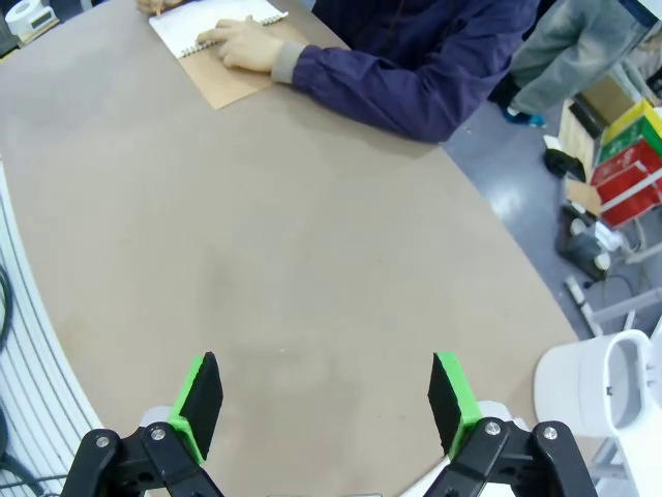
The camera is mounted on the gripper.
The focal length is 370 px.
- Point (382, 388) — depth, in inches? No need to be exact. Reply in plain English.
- Looks like 16 inches.
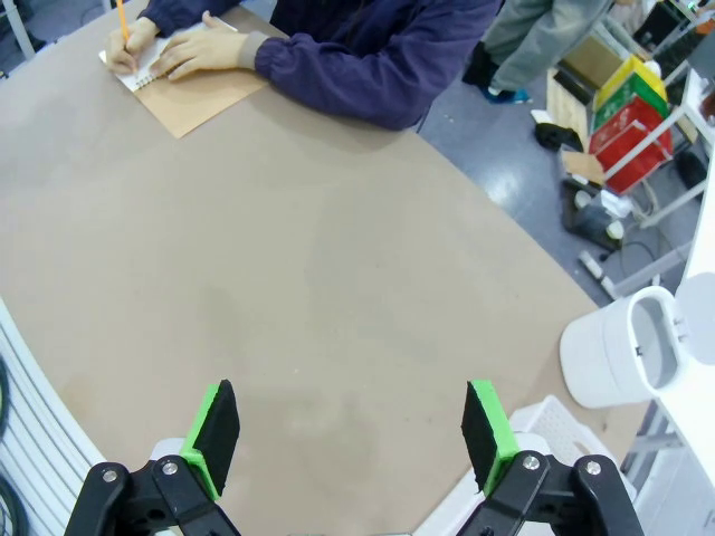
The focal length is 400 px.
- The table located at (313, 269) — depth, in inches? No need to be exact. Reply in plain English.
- Looks like 19 inches.
